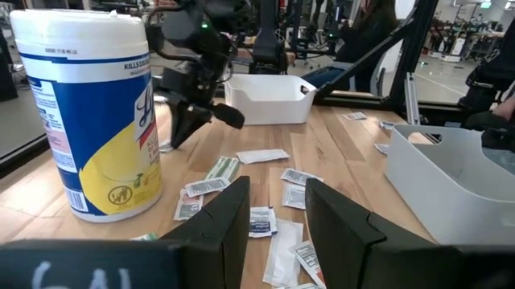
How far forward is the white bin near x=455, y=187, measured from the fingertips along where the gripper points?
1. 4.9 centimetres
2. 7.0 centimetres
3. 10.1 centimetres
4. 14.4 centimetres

4

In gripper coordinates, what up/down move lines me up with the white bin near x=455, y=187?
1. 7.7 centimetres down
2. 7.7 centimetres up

1

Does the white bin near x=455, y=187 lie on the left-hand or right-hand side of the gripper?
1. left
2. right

2

